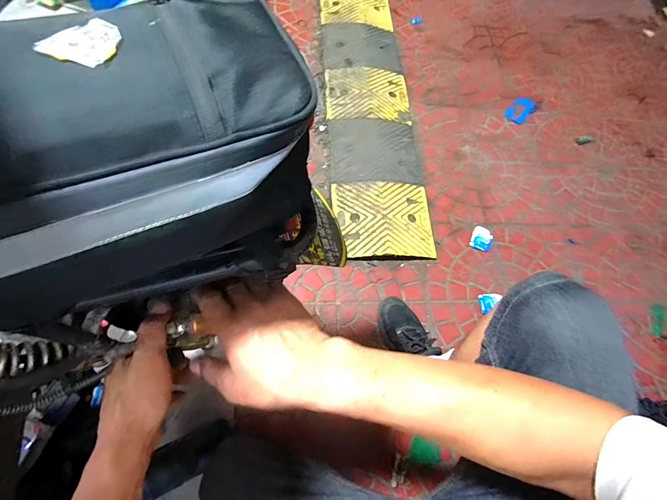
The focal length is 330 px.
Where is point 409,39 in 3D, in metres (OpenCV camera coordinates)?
(0.313, -0.871, 1.347)

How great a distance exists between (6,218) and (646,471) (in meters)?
0.408

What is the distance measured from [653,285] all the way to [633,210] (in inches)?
10.73

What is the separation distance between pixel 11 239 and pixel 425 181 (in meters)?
1.042

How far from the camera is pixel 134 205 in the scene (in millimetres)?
184

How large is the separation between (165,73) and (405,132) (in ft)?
3.333

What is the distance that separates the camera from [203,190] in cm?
19.4

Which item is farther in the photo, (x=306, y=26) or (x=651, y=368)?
(x=306, y=26)

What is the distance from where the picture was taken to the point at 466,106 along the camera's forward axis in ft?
4.063

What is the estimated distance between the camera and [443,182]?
1.072 metres

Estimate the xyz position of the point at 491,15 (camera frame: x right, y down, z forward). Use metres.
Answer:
(0.710, -1.055, 1.463)

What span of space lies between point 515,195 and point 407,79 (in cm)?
60.9

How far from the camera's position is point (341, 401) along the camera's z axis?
272 mm

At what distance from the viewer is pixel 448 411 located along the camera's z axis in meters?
0.266

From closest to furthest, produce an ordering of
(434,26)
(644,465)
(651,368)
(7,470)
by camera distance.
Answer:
(644,465) < (7,470) < (651,368) < (434,26)

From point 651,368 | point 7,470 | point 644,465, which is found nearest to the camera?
point 644,465

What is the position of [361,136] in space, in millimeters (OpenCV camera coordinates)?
(90, -366, 1051)

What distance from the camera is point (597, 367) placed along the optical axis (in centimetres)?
34.1

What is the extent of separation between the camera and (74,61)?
179 mm

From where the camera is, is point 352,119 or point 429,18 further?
point 429,18

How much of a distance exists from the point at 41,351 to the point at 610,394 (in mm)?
591

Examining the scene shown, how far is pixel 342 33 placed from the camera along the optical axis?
126.8cm

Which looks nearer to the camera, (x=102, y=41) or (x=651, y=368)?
(x=102, y=41)
